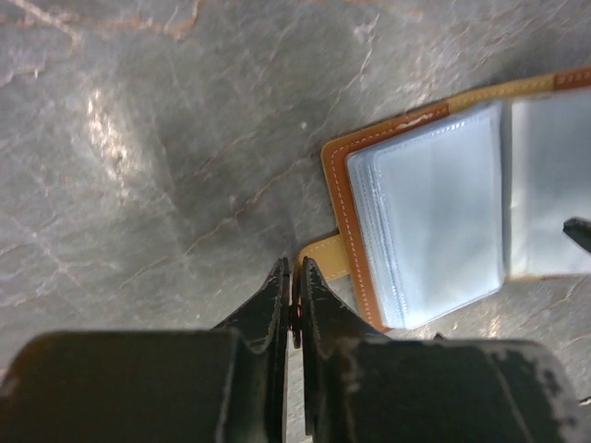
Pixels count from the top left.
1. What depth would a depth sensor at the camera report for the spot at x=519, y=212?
~6.6 inches
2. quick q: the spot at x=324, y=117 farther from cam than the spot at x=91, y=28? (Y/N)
Y
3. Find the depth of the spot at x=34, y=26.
~4.1 inches
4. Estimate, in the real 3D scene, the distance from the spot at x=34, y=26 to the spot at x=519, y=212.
~7.8 inches
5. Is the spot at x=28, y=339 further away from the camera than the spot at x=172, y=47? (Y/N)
Y
